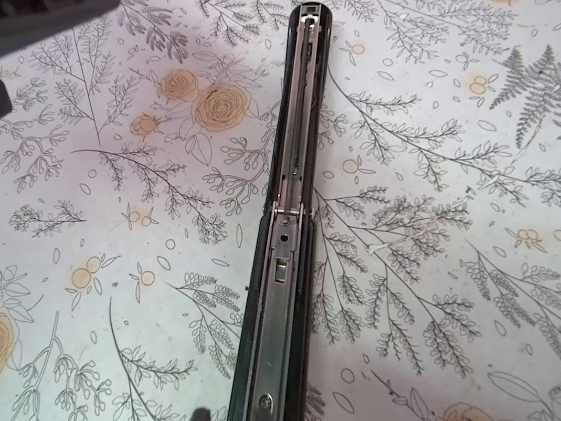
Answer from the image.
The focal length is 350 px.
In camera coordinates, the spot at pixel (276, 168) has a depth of 8 in.
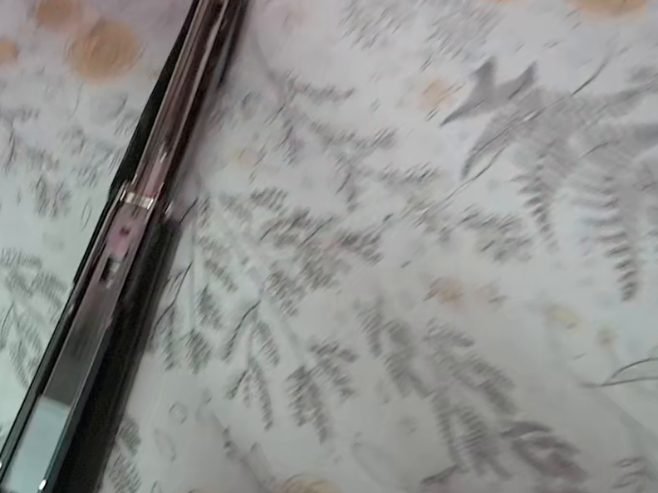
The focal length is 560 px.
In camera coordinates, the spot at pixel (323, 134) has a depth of 11 in.
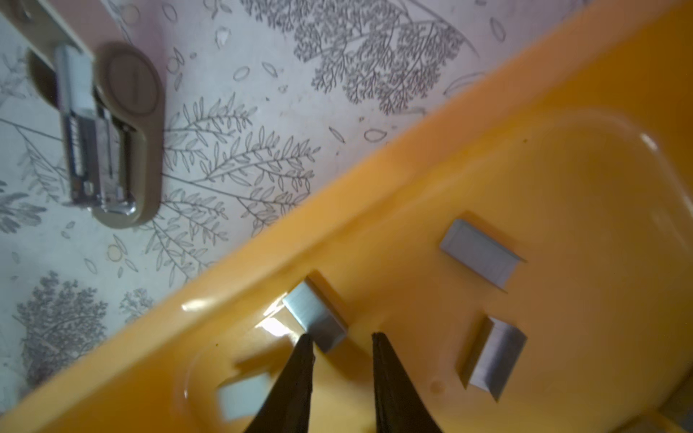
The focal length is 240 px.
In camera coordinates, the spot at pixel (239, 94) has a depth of 4 in.
